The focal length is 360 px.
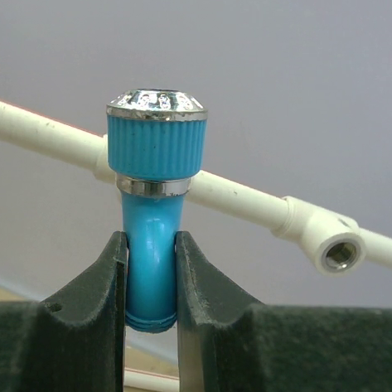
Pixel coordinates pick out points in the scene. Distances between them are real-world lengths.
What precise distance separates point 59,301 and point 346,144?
0.57m

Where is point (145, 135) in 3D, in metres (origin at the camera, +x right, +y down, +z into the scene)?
(-0.018, -0.021, 0.123)

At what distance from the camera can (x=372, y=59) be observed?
1.813 ft

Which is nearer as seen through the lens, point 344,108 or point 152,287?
point 152,287

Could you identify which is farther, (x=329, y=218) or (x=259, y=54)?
(x=259, y=54)

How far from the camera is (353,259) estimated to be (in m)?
0.26

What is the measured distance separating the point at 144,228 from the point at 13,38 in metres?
0.58

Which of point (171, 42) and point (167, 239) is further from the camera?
point (171, 42)

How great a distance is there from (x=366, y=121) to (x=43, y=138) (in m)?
0.50

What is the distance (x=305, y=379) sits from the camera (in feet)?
0.10

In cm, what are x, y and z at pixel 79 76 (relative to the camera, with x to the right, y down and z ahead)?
(-19.1, -19.5, 57.2)

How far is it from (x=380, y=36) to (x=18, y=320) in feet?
2.07

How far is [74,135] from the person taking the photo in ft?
0.76

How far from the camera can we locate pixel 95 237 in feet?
2.09

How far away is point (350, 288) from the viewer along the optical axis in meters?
0.64

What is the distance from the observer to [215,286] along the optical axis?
0.294ft

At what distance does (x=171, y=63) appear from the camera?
0.56 metres
